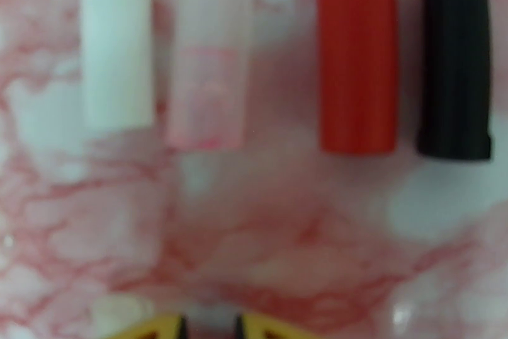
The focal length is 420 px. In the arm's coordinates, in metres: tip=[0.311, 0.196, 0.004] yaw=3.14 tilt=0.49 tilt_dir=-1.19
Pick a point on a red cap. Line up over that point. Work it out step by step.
Red cap: at (355, 51)
Spot straight below the gripper: (226, 326)
Gap right in the image ≈ 0.027 m
Gap up in the image ≈ 0.063 m
Image right, in the arm's axes = (cos(yaw), sin(yaw)) = (cos(3.14), sin(3.14)) = (-1.000, 0.002)
Image up, in the arm's axes = (-sin(yaw), cos(yaw)) = (-0.002, -1.000)
Move = gap right × image right + gap up × image up = 0.027 × (-1.000, 0.002) + 0.063 × (-0.002, -1.000) = (-0.027, -0.063) m
Target = tip + move = (0.311, 0.196) + (-0.027, -0.063) = (0.284, 0.133) m
Distance to move = √((-0.027)² + (-0.063)²) = 0.069 m
Already lined up (within 0.02 m)? 0.069 ≥ 0.02, so no
